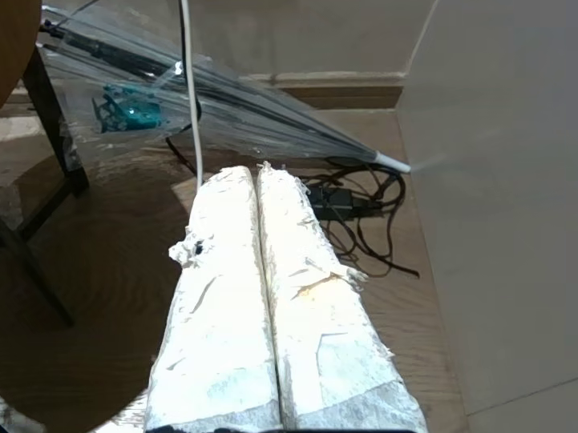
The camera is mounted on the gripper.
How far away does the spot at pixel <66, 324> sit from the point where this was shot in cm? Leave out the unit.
68.3
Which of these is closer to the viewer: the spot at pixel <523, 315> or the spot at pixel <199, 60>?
spot at pixel <523, 315>
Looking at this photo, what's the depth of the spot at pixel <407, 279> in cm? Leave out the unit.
78.7
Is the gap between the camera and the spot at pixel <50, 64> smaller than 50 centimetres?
No
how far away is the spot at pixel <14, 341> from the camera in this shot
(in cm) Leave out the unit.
67.9
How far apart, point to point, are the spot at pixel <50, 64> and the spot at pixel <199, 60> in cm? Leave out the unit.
21.7
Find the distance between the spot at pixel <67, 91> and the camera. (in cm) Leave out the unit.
71.2
